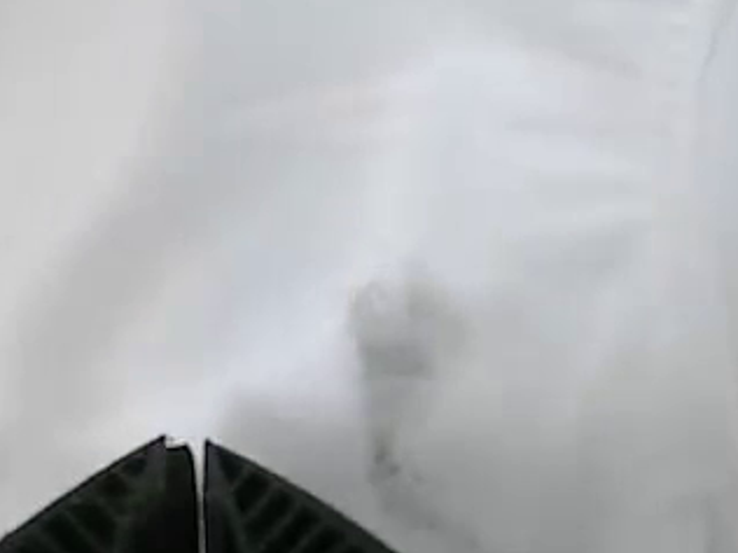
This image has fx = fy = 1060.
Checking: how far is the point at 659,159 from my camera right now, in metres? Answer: 0.138 metres
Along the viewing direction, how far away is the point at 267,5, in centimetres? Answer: 13.0 centimetres
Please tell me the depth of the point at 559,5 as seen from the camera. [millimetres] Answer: 134 millimetres
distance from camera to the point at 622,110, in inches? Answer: 5.4 inches
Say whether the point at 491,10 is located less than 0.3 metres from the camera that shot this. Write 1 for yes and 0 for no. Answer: 1
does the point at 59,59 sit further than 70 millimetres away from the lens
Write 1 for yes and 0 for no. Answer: 1
